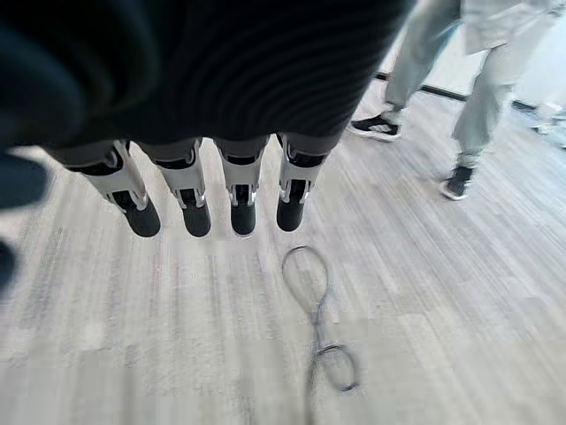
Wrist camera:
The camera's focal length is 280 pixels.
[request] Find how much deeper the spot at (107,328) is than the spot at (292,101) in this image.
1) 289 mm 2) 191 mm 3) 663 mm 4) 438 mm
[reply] 4
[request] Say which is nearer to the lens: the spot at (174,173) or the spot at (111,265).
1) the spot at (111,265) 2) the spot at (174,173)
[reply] 2
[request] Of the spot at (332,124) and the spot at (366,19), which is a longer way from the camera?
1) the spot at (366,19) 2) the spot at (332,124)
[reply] 2
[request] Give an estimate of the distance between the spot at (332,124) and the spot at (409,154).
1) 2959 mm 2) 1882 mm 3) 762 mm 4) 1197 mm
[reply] 4
